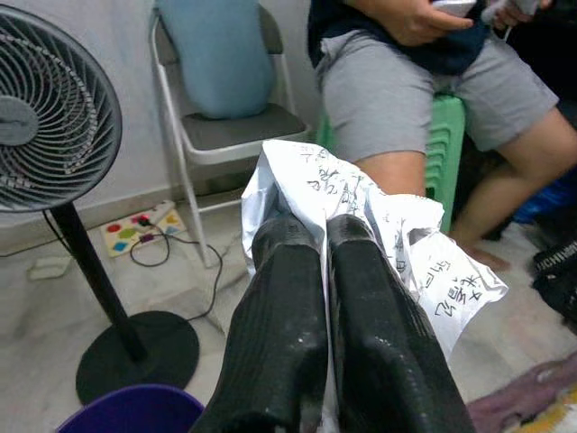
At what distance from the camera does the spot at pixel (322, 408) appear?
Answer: Roughly 3in.
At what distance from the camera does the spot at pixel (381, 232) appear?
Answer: Roughly 4in.
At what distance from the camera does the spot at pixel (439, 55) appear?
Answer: Roughly 27in.
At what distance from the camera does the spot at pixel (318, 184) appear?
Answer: Roughly 4in.
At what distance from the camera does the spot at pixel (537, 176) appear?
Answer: Roughly 32in.
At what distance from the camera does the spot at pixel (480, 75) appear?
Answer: Roughly 28in.
